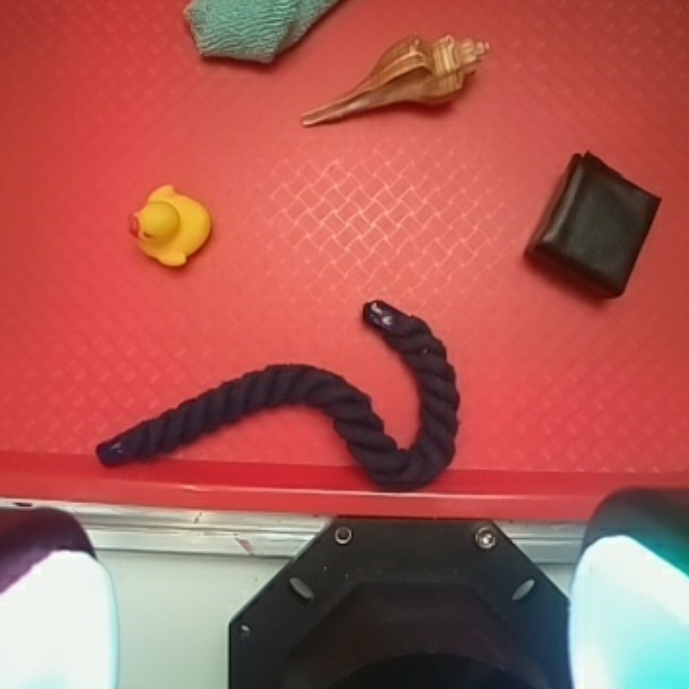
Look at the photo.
Q1. How far off is the yellow duck located at (171, 224) from whoever took this picture?
A1. 28.1 centimeters

Q2. Let me know whether the yellow duck located at (171, 224) exceeds 6 centimeters in width. True or false?
A2. false

